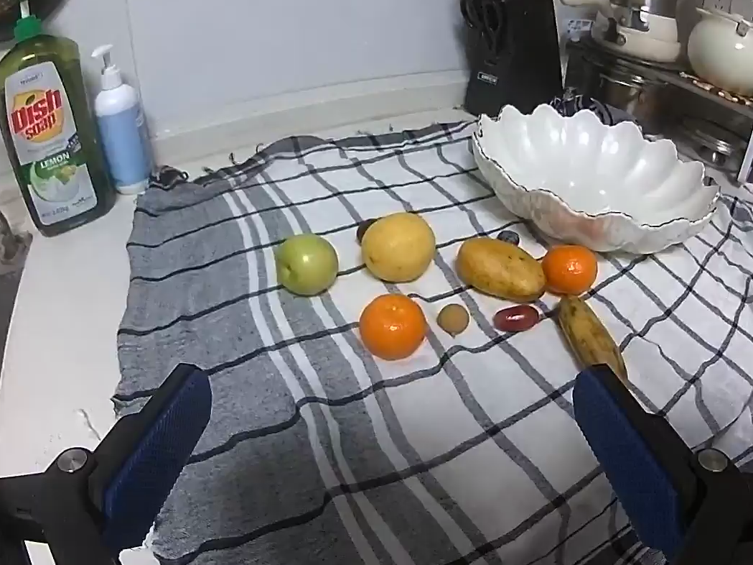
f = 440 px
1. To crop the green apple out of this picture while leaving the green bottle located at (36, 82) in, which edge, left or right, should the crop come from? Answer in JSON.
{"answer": "right"}
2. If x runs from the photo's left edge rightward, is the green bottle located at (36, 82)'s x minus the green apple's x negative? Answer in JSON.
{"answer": "yes"}
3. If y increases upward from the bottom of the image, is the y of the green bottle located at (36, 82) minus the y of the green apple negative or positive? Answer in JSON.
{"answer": "positive"}
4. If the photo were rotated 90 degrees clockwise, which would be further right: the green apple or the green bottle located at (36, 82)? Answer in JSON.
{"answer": "the green bottle"}
